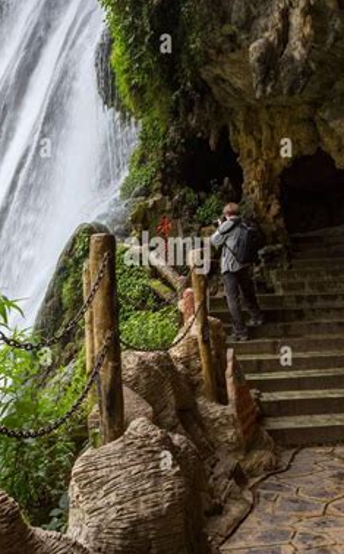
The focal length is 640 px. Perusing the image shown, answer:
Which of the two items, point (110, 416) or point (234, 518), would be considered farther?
point (234, 518)

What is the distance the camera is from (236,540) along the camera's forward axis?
3910 millimetres

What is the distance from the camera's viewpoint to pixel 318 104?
1157 centimetres

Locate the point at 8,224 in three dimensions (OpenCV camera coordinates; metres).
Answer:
(-3.66, -1.16, 14.23)

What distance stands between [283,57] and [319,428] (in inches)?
240

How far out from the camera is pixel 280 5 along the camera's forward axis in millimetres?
9435

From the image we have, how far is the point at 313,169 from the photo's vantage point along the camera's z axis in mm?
15453

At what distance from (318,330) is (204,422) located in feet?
11.2

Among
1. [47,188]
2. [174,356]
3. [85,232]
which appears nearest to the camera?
[174,356]

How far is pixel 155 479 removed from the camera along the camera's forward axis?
8.87ft

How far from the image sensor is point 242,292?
794 centimetres

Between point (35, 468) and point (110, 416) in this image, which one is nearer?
point (110, 416)

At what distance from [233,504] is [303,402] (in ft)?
7.11

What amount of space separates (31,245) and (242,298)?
273 inches

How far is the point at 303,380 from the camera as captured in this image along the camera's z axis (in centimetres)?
672

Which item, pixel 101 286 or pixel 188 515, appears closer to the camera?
pixel 188 515

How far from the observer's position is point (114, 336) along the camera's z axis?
333 cm

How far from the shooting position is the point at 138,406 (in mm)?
3860

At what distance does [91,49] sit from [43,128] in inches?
92.9

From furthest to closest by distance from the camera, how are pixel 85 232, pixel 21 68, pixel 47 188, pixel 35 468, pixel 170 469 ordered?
pixel 21 68, pixel 47 188, pixel 85 232, pixel 35 468, pixel 170 469

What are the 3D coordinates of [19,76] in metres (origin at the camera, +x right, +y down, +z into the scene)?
(-4.20, -5.50, 17.66)

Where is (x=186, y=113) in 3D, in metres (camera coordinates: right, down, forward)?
(0.29, -3.28, 12.93)

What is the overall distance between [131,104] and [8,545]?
11.6m
